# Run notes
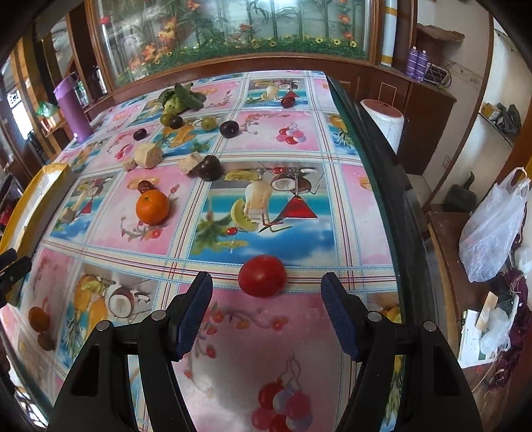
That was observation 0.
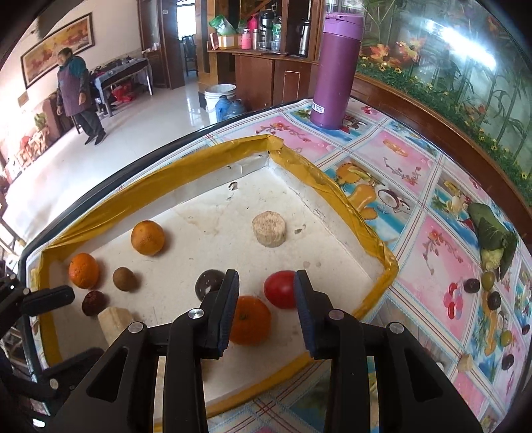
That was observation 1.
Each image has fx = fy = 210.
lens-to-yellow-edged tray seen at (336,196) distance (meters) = 0.171
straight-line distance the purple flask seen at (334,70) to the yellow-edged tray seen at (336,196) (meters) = 0.233
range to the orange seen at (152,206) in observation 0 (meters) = 0.171
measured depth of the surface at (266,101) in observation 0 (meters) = 0.350
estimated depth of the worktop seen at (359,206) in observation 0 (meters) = 0.185
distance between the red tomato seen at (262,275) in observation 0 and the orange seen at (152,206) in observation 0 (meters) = 0.123
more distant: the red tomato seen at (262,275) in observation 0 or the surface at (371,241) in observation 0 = surface at (371,241) in observation 0
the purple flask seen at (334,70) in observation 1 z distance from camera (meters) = 0.242
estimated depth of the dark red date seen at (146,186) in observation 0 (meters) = 0.202
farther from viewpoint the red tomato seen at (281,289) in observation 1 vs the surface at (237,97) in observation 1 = surface at (237,97) in observation 1
